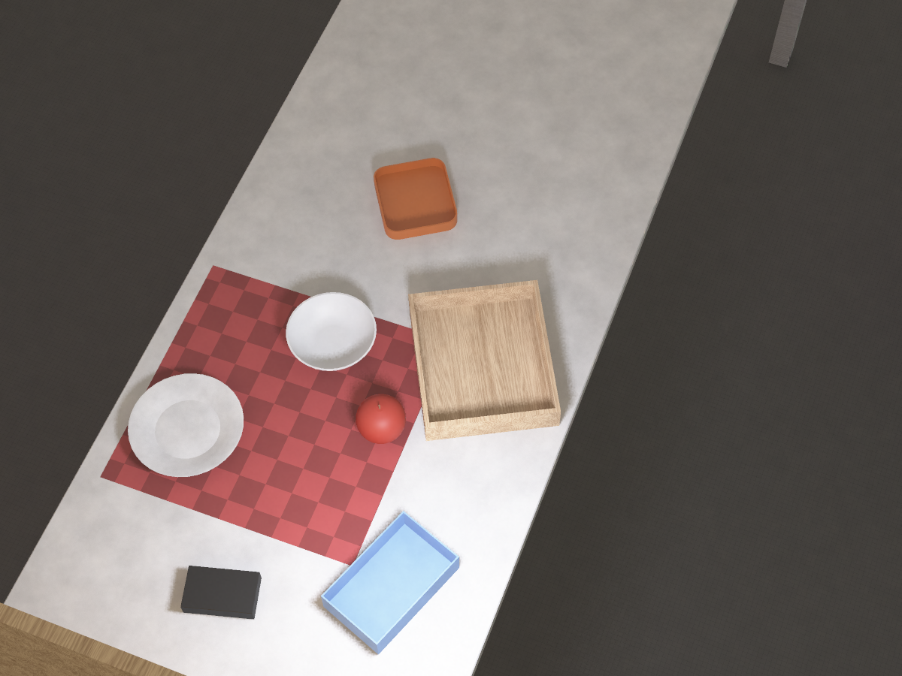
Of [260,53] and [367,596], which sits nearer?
[367,596]

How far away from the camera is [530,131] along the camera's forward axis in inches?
106.38

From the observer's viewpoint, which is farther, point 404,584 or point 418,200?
point 418,200

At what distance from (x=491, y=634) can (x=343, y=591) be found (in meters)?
0.914

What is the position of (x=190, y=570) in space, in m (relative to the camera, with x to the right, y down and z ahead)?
(-0.388, 0.347, 2.272)

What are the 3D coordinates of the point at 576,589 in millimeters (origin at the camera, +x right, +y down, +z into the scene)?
(262, 524, 3173)

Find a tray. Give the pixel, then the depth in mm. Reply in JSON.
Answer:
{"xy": [390, 582], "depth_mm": 2283}

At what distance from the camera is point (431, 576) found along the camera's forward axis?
7.503ft

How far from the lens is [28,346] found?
11.411 feet

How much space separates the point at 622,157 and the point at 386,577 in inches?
34.43

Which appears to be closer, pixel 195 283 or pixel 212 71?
pixel 195 283

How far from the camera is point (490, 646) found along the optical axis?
10.217 feet

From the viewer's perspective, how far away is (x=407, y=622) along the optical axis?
2247 mm

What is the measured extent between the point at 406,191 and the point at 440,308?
0.244 m

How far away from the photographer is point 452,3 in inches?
112.30

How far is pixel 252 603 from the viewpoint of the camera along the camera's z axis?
2.245m

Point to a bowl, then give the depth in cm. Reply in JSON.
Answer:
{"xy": [331, 331], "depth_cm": 249.8}

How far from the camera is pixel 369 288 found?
254.3 centimetres

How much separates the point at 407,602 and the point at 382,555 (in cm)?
8.5
